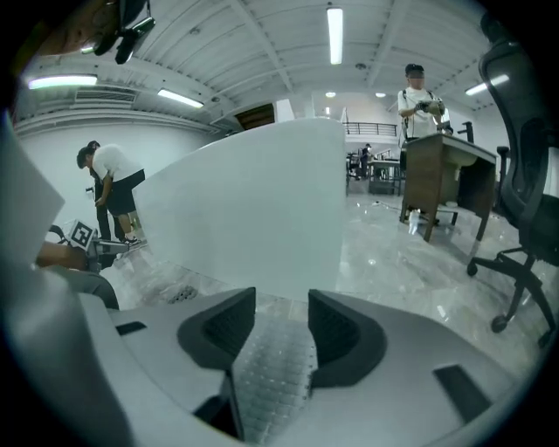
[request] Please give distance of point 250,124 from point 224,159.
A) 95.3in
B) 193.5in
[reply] B) 193.5in
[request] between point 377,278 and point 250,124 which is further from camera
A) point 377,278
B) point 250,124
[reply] B) point 250,124
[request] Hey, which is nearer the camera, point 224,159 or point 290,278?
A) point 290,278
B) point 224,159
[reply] B) point 224,159
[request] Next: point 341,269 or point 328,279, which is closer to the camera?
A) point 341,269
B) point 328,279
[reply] B) point 328,279
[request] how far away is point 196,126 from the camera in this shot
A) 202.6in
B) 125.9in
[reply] B) 125.9in
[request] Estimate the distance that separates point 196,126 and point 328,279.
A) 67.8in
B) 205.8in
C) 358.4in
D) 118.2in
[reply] B) 205.8in
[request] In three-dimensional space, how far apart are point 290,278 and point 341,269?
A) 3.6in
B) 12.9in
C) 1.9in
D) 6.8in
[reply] B) 12.9in
